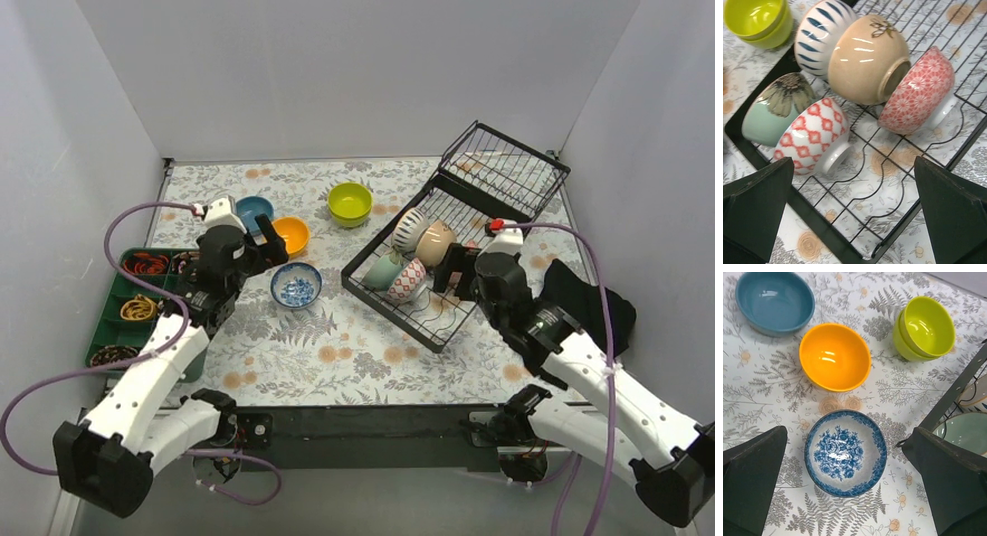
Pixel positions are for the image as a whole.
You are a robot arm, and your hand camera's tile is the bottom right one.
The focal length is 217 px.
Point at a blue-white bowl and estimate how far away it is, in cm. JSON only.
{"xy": [844, 461], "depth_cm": 33.8}
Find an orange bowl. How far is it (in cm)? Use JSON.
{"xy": [835, 357], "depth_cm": 36.0}
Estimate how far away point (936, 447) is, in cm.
10.9
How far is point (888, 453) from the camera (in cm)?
37.9
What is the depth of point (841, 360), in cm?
36.1
